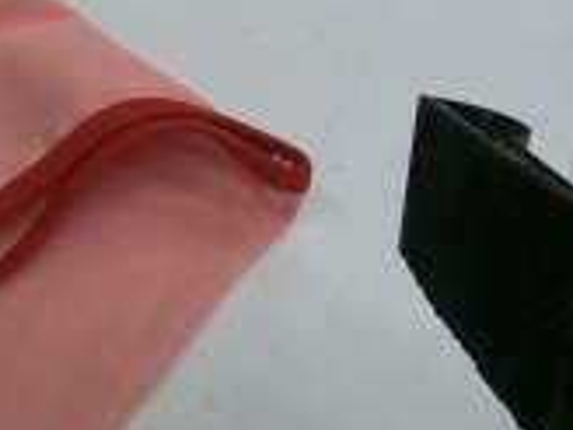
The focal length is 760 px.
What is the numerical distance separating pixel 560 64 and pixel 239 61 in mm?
108

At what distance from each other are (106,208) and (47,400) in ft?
0.199

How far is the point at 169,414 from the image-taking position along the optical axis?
195mm

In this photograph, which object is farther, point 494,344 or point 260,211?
point 260,211

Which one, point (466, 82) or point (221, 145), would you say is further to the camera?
point (466, 82)

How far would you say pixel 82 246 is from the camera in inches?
8.54

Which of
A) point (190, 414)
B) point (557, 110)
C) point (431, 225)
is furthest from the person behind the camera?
point (557, 110)

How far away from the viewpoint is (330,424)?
19.9 cm

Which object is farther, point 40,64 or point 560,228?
point 40,64

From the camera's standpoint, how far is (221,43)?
0.276m

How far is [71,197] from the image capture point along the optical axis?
0.211m

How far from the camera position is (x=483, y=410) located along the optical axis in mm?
206

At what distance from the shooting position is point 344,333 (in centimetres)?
21.4

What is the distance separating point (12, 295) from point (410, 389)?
0.355ft

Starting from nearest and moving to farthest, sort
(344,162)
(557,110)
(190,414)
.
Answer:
(190,414)
(344,162)
(557,110)

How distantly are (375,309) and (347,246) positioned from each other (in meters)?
0.021

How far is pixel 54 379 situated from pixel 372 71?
0.152 meters

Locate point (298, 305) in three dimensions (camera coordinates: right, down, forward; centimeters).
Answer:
(0.2, 2.5, 21.7)

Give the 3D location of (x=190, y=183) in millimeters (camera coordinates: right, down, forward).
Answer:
(-30, -10, 232)

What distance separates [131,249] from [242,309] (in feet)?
0.119

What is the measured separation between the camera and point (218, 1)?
11.42 inches

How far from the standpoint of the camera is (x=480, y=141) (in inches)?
3.75

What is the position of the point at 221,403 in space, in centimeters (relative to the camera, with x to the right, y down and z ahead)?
(-1.7, 4.8, 19.9)
